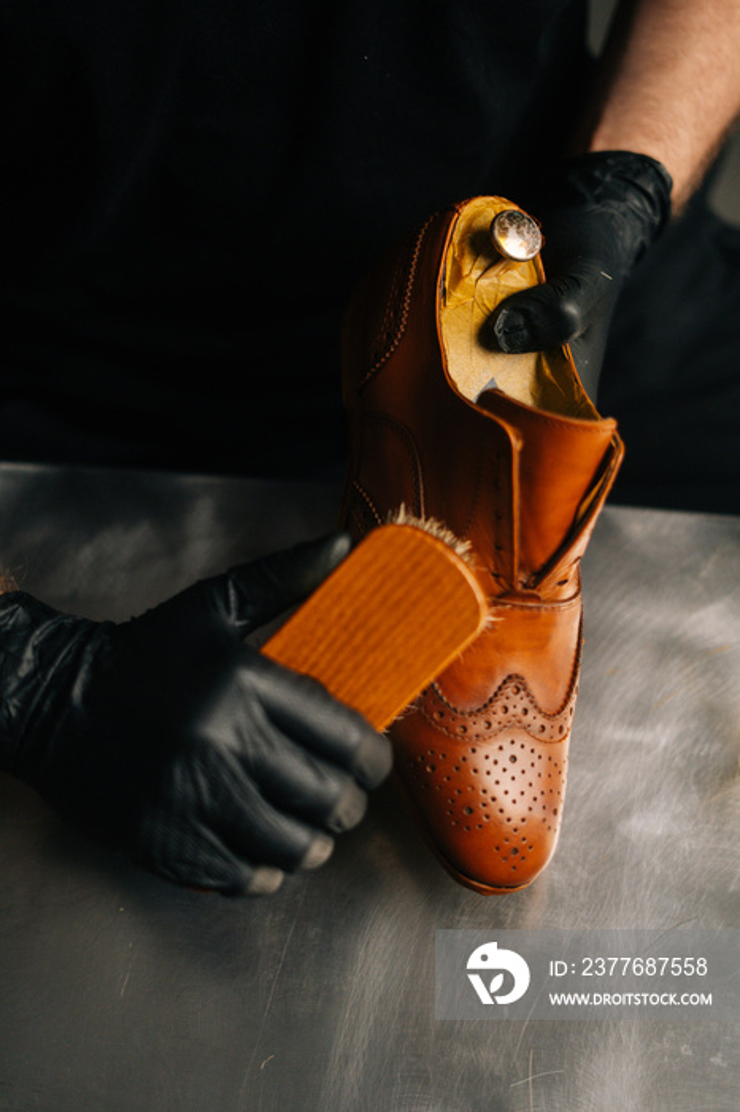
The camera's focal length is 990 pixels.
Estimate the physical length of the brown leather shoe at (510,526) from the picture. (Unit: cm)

29.0 centimetres.

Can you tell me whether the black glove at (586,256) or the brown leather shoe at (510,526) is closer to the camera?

The brown leather shoe.

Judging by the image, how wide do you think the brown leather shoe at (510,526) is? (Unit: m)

0.104 metres.

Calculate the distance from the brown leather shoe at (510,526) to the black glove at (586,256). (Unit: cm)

16.9 centimetres.

